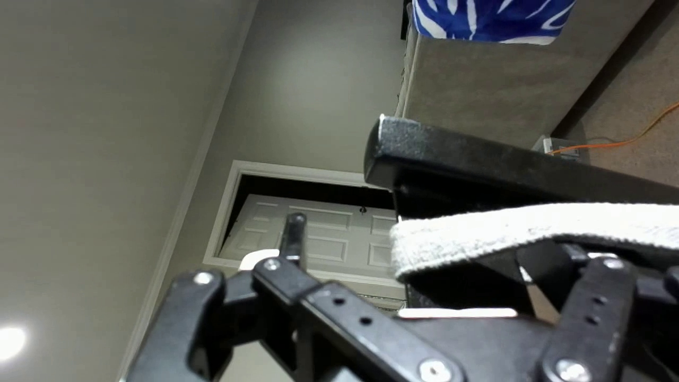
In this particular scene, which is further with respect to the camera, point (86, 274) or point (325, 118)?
point (325, 118)

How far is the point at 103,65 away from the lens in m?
2.199

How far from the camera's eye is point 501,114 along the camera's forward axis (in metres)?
1.561

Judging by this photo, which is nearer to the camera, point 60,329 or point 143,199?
point 60,329

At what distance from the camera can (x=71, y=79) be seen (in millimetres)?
1991

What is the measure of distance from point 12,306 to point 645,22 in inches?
111.28

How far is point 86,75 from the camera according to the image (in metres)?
2.092

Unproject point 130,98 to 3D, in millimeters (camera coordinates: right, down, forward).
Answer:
(-1348, -594, 2477)

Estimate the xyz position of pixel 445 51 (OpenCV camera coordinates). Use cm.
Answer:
(33.4, -45.1, 125.2)

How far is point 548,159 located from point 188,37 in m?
3.374

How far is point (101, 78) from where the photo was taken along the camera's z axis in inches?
86.73

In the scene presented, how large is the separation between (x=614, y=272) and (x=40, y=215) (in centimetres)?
238.5

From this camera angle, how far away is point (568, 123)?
1.724m

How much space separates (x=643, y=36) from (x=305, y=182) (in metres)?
2.587

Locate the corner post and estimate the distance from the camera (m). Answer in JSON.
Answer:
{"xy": [477, 157], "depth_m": 0.176}

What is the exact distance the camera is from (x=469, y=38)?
1112 mm

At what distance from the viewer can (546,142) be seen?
169.1 centimetres

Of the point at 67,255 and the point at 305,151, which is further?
the point at 305,151
